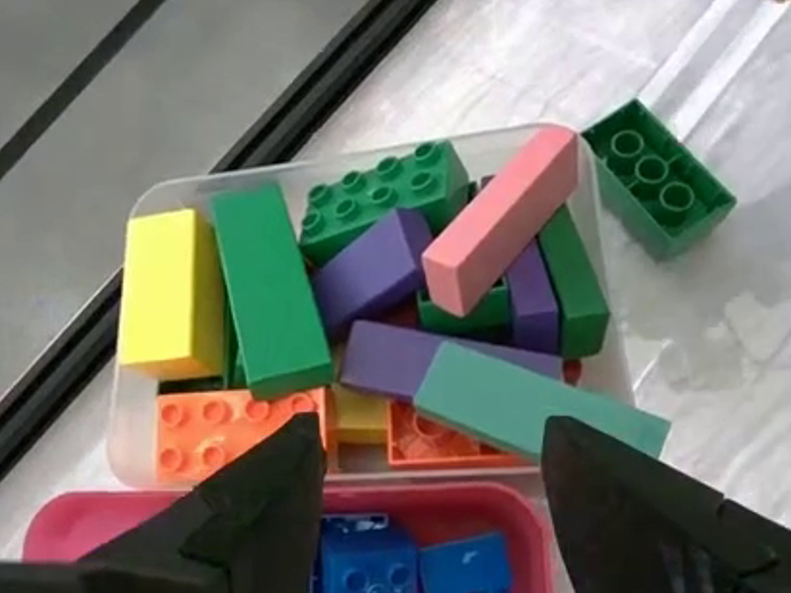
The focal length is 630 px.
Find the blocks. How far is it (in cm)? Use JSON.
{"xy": [374, 299], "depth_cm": 22.4}
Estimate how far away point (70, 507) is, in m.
0.233
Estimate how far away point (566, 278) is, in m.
0.215
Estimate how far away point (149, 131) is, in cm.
149.6
